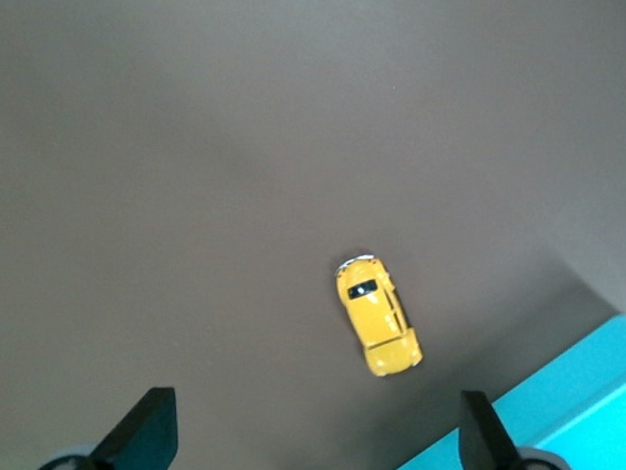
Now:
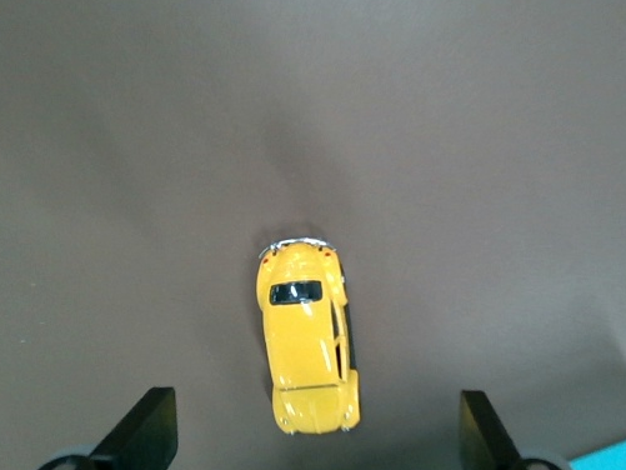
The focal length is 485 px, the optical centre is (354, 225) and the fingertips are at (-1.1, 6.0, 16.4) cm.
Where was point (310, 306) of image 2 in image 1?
[372, 295]
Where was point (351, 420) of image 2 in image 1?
[417, 358]
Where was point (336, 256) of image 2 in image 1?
[380, 262]
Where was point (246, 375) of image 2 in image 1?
[346, 346]
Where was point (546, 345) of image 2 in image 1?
[526, 282]
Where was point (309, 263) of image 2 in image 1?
[365, 270]
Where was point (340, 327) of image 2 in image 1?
[393, 303]
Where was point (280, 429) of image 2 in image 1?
[375, 375]
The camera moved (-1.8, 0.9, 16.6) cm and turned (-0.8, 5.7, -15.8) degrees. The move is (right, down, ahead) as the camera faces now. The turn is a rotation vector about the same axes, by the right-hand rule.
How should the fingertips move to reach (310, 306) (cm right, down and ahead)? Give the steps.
In image 1: (372, 295)
Lens distortion: small
With the camera's turn undone = (372, 295) rotated by (0.8, -5.7, 15.8) degrees = (305, 284)
Disparity in y = 284 - 306 = -22 px
Pixels from centre = 284 - 225 = 59 px
Depth = (focal length * move down - pixels from centre * move ahead) / disparity = (485 * 0.9 - 59 * 16.6) / (-22) = (436.5 - 979.4) / (-22) = -542.9 / (-22) = 24.7 cm
Right of the camera = (x - centre x) * depth / focal length = (310 - 354) * 24.7 / 485 = -2.2 cm
Down from the camera = (y - centre y) * depth / focal length = (306 - 225) * 24.7 / 485 = 4.1 cm
Offset = (right, down, depth) - fingertips = (-2.2, 4.1, 24.7) - (-1.1, 6.0, 16.4) = (-1.1, -1.9, 8.3) cm
Between the fingers? no
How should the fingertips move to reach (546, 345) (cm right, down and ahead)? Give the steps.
In image 1: (526, 282)
Lens distortion: small
With the camera's turn undone = (526, 282) rotated by (0.8, -5.7, 15.8) degrees = (453, 311)
Disparity in x = 453 - 546 = -93 px
Pixels from centre = 453 - 354 = 99 px
Depth = (focal length * move right - pixels from centre * move ahead) / disparity = (485 * (-1.8) - 99 * 16.6) / (-93) = (-873 - 1643.4) / (-93) = -2516.4 / (-93) = 27.1 cm
Right of the camera = (x - centre x) * depth / focal length = (546 - 354) * 27.1 / 485 = 10.7 cm
Down from the camera = (y - centre y) * depth / focal length = (345 - 225) * 27.1 / 485 = 6.7 cm
Offset = (right, down, depth) - fingertips = (10.7, 6.7, 27.1) - (-1.1, 6.0, 16.4) = (11.8, 0.7, 10.7) cm
Between the fingers? no
